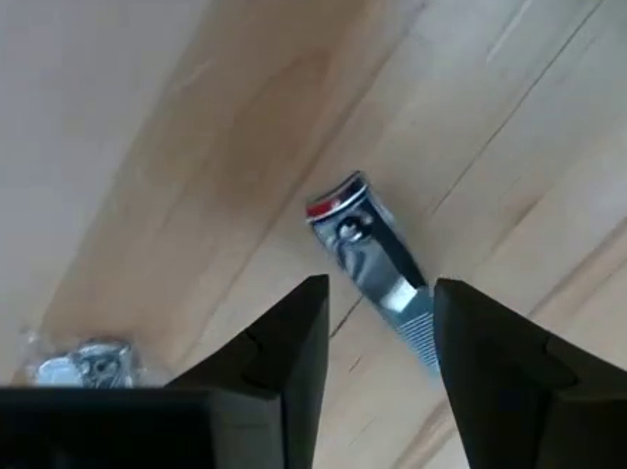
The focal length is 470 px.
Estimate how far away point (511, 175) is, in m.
0.111
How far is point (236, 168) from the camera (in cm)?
10.3
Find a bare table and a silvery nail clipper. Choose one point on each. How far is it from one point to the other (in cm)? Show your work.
Bare table: pixel (93, 124), depth: about 9.5 cm
Silvery nail clipper: pixel (372, 263), depth: about 11.3 cm
Difference in the image plane: about 6.6 cm
Depth difference = 11.3 - 9.5 = 1.8 cm
Straight-line distance = sqrt(difference in the image plane^2 + depth difference^2) = sqrt(6.6^2 + 1.8^2) = 6.8 cm
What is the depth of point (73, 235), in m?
0.106
